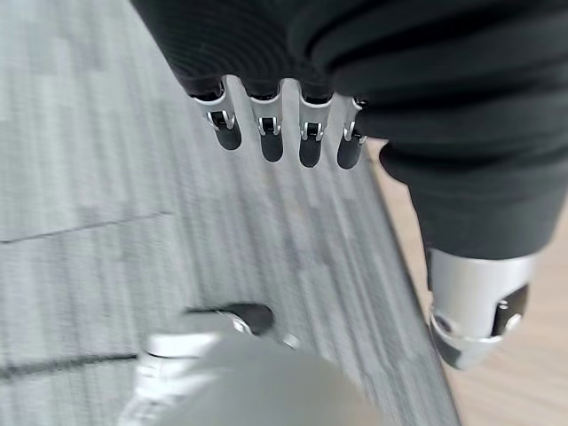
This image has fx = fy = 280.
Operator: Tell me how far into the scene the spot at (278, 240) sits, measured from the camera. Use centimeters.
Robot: About 61.0 cm
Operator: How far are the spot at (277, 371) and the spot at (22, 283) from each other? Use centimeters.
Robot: About 52.3 cm
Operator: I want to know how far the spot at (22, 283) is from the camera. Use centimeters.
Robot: About 50.2 cm
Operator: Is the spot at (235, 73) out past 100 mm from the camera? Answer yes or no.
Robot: No
